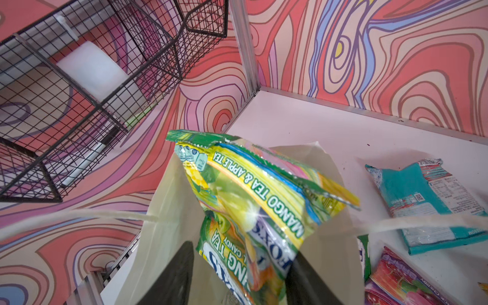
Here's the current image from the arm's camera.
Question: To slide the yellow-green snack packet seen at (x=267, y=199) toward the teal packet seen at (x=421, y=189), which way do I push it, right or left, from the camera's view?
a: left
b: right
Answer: b: right

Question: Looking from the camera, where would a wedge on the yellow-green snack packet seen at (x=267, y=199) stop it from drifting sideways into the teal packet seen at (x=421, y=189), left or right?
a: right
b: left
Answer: a: right

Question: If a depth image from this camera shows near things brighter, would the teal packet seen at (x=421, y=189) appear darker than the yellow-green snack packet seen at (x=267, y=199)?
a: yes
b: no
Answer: a: yes

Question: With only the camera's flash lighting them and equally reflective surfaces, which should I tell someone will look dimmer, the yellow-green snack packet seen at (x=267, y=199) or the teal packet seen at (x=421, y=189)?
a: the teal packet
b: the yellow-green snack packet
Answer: a: the teal packet

